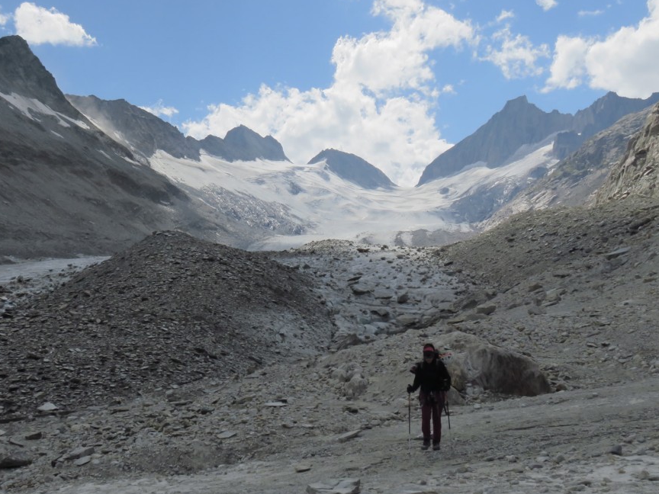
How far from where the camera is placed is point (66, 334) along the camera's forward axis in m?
17.3

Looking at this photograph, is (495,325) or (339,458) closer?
(339,458)

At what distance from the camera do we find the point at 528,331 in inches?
655

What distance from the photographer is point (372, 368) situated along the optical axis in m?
14.9

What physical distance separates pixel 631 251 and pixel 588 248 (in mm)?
3442

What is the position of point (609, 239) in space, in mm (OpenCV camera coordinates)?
(12222, -312, 27146)

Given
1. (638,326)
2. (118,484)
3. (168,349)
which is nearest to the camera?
(118,484)

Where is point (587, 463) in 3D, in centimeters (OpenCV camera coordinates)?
(310, 260, 744)

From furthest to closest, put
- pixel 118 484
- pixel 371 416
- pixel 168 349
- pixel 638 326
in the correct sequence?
1. pixel 168 349
2. pixel 638 326
3. pixel 371 416
4. pixel 118 484

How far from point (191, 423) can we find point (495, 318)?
33.8ft

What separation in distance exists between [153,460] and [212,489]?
2.30 m

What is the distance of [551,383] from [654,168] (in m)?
29.6

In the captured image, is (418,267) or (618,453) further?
(418,267)

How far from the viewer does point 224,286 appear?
935 inches

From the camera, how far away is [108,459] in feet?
34.9

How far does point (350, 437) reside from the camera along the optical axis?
35.1ft

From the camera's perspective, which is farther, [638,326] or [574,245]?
[574,245]

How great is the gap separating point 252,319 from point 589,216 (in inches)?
735

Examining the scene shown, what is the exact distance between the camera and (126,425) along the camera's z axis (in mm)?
12323

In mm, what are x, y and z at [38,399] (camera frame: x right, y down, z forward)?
(-6767, 3540, 14059)

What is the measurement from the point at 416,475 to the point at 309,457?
2388 mm

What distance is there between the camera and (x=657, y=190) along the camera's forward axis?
115ft

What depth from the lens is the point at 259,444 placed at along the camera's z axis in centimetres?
1091
